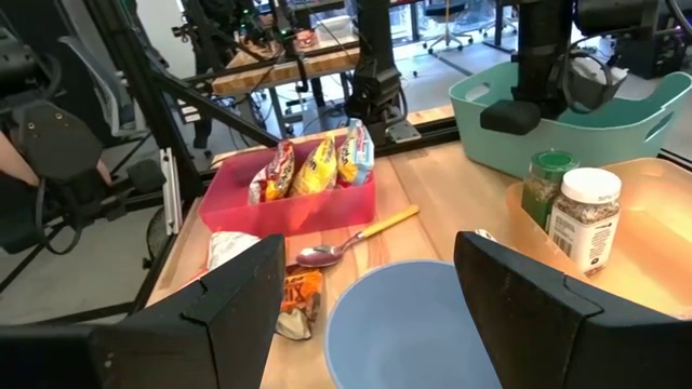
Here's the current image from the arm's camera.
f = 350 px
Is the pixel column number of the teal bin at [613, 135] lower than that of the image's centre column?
no

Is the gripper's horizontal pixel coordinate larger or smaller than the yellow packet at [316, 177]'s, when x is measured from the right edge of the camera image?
smaller

